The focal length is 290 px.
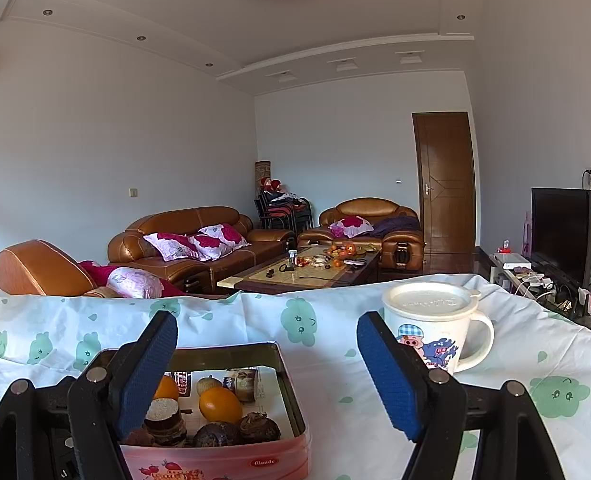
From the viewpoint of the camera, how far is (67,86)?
1830mm

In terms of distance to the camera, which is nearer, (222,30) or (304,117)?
(222,30)

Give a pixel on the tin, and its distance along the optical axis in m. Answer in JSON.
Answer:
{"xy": [214, 466], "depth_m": 0.143}

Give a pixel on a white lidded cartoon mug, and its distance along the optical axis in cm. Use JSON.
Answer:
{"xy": [433, 328], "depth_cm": 22.3}

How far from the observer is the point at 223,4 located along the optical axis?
2130mm

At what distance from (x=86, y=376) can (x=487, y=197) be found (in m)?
4.342

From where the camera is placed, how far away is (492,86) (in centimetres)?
254.4

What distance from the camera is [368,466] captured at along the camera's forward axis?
168 mm

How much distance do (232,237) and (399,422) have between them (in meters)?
3.226

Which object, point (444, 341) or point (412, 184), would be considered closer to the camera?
point (444, 341)

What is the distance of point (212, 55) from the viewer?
10.373 ft

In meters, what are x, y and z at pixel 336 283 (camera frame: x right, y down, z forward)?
(0.238, 0.251, 1.680)

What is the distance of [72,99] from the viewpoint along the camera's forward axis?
1.909m

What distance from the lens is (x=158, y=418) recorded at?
185mm

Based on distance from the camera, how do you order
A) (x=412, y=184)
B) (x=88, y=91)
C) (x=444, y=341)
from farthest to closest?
(x=412, y=184), (x=88, y=91), (x=444, y=341)

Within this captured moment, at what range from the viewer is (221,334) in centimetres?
33.8

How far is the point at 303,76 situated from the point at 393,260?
10.027ft

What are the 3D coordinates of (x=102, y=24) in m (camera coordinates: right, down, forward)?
(-1.862, -2.190, 1.848)

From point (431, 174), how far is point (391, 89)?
143.7 centimetres
